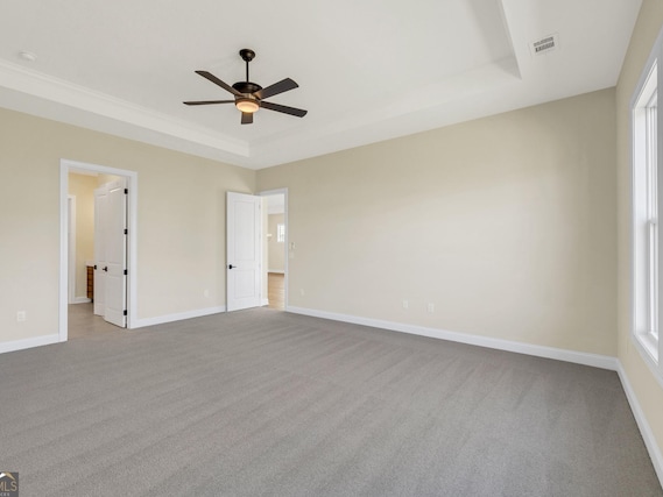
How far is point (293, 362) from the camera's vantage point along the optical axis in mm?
3414

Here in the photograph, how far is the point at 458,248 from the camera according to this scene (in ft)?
13.9

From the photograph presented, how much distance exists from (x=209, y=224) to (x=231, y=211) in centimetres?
51

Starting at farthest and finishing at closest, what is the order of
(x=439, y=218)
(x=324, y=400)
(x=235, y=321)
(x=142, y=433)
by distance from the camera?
(x=235, y=321) → (x=439, y=218) → (x=324, y=400) → (x=142, y=433)

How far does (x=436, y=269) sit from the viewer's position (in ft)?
14.5

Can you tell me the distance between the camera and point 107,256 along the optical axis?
5.12 m

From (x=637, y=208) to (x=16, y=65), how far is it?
590 centimetres

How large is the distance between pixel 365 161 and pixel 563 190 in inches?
105

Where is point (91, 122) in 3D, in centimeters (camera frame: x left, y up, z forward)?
(321, 168, 402)

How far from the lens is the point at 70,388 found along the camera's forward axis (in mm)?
2681

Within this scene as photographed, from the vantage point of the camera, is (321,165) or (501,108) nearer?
(501,108)

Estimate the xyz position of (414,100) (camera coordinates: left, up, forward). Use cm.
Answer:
(-100, 180, 385)

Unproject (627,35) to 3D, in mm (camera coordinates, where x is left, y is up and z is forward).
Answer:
(-2356, 1704, 2616)

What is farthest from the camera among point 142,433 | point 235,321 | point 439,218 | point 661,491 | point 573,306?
point 235,321

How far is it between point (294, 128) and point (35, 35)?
3049mm

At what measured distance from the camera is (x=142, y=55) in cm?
300

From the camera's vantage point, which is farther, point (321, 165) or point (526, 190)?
point (321, 165)

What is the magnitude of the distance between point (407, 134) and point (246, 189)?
3489mm

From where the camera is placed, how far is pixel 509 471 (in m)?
1.81

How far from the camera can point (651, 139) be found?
2.46 m

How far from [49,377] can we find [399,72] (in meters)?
4.71

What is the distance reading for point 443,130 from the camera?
4.36 metres
